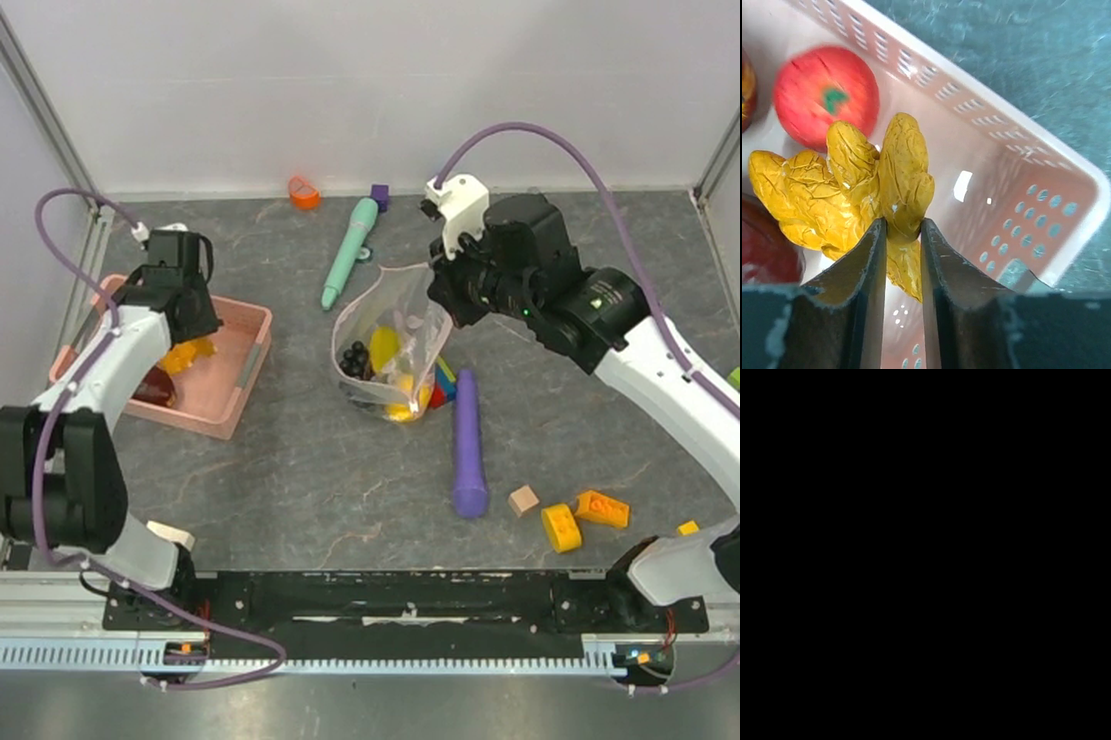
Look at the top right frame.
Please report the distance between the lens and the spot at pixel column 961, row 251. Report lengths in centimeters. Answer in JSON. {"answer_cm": 26.1}
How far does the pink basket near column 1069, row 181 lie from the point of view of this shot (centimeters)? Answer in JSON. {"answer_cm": 19.7}
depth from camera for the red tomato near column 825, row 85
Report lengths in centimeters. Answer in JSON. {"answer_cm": 17.4}
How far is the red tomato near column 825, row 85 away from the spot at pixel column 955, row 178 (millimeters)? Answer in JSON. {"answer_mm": 117}
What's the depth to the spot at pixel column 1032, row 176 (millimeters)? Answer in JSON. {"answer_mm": 239}
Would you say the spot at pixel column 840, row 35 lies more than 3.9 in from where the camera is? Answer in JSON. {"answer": true}
